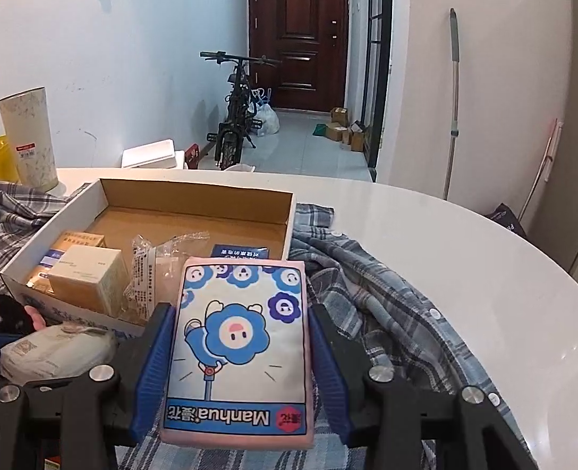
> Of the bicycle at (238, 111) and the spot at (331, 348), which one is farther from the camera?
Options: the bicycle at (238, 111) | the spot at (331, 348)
the bicycle at (238, 111)
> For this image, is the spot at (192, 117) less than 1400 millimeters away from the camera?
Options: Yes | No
No
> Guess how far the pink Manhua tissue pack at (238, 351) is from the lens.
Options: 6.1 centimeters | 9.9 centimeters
9.9 centimeters
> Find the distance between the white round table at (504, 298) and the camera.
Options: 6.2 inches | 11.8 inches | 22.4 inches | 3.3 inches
11.8 inches
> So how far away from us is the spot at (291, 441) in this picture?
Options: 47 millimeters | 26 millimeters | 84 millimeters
84 millimeters
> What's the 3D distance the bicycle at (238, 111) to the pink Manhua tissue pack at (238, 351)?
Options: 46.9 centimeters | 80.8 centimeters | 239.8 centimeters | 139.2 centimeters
239.8 centimeters
